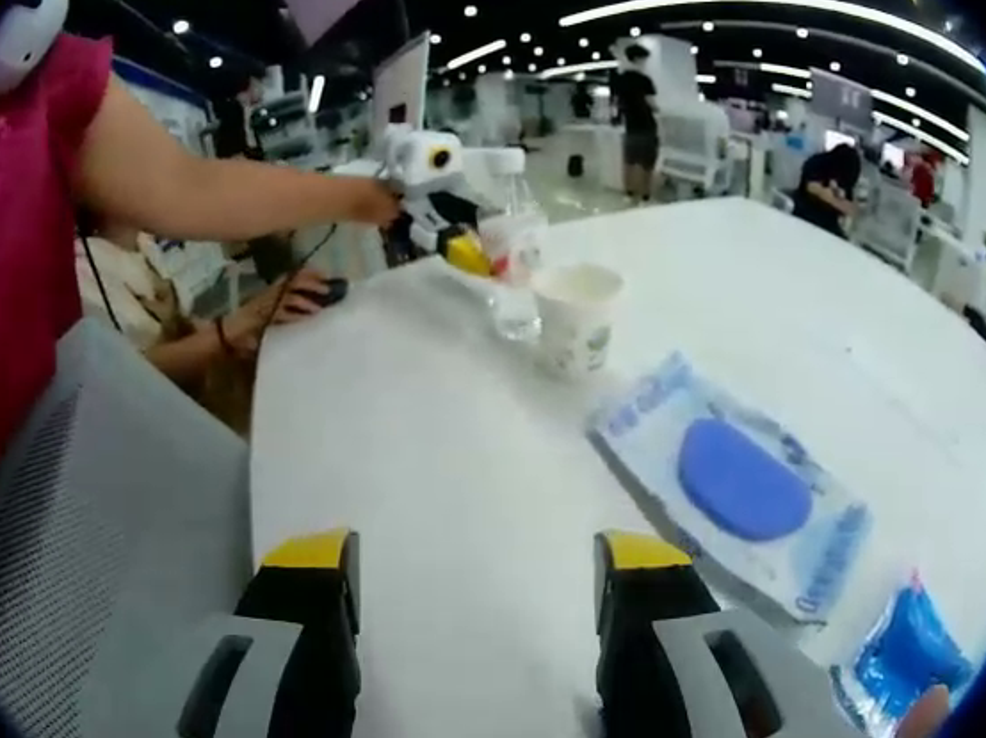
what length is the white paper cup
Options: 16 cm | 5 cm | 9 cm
9 cm
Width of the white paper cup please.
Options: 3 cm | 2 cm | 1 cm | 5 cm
5 cm
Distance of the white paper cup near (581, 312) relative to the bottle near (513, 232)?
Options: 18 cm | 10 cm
10 cm
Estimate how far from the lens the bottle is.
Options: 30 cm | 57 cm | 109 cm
30 cm
